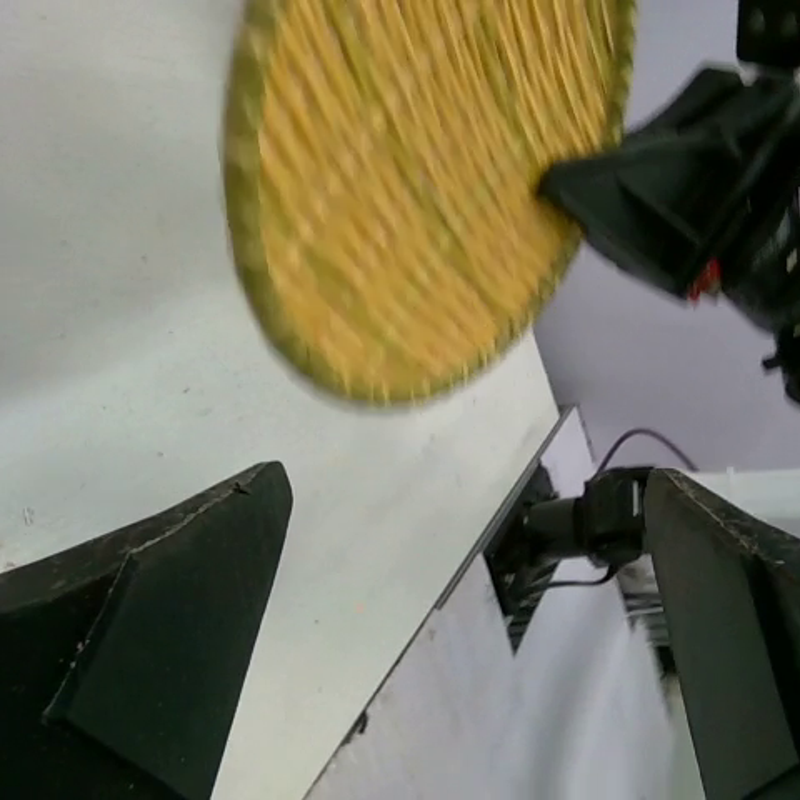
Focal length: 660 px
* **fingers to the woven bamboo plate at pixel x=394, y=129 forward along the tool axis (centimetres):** 9
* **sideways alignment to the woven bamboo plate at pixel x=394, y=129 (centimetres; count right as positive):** -2
